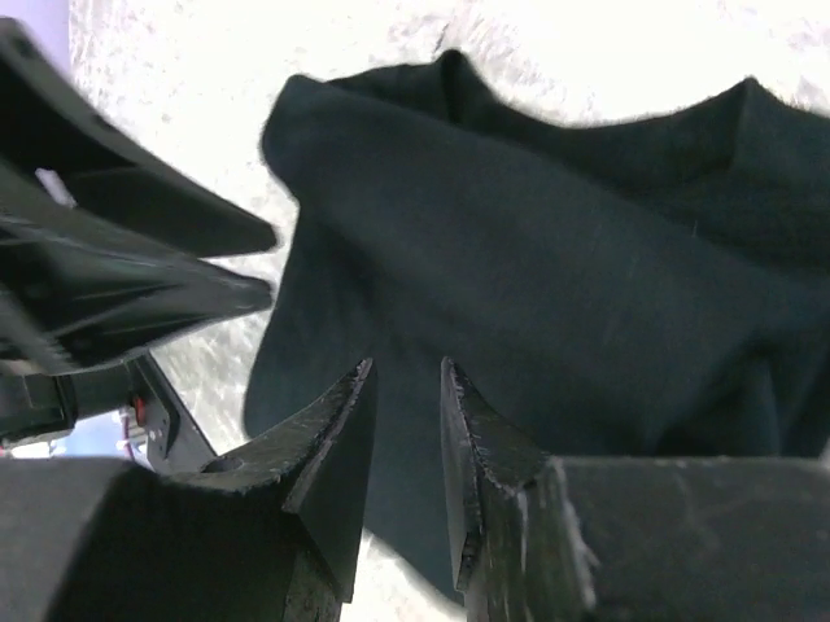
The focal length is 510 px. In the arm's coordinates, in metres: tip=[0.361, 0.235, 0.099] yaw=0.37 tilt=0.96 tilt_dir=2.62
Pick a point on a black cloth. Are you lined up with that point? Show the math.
Black cloth: at (624, 281)
Spot straight below the gripper: (552, 325)
Offset right in the image ≈ 0.041 m
Offset up in the image ≈ 0.025 m
Image right, in the arm's axes = (cos(yaw), sin(yaw)) = (cos(0.37), sin(0.37)) = (0.932, 0.362)
Image up, in the arm's axes = (-sin(yaw), cos(yaw)) = (-0.362, 0.932)
Move = offset right × image right + offset up × image up = 0.041 × (0.932, 0.362) + 0.025 × (-0.362, 0.932) = (0.029, 0.038) m
Goal = tip + move = (0.361, 0.235) + (0.029, 0.038) = (0.390, 0.273) m
Length of the move = √(0.029² + 0.038²) = 0.048 m
Lined up (within 0.02 m)? 0.048 ≥ 0.02, so no
